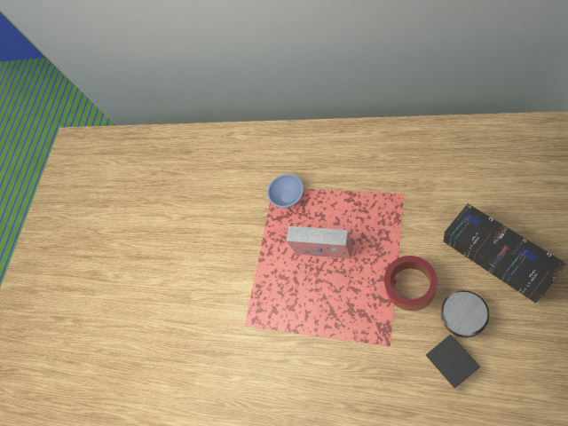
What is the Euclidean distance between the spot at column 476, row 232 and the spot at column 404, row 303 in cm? 19.6
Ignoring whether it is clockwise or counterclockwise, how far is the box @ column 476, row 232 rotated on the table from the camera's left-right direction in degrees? 43
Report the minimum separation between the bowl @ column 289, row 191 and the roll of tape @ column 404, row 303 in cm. 25.5
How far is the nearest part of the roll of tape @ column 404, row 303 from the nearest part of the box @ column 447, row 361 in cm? 6.8
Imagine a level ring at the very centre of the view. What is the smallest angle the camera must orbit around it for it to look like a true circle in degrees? 28
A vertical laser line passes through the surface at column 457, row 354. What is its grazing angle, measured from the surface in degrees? 90
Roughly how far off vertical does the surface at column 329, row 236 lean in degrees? 90
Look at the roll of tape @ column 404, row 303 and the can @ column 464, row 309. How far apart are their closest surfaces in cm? 2.0
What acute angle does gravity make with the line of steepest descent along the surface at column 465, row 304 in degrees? 90
